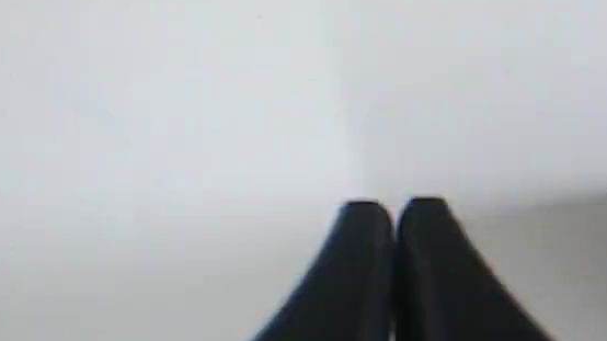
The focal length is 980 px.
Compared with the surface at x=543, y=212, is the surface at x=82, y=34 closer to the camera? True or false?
False
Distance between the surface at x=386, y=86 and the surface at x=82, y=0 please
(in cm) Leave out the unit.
21.1
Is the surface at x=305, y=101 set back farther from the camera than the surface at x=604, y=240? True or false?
True
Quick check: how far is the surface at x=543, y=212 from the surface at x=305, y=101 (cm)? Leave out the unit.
14.5
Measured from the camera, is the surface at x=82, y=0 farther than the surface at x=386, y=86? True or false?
True
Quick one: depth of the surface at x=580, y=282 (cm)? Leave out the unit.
40.5
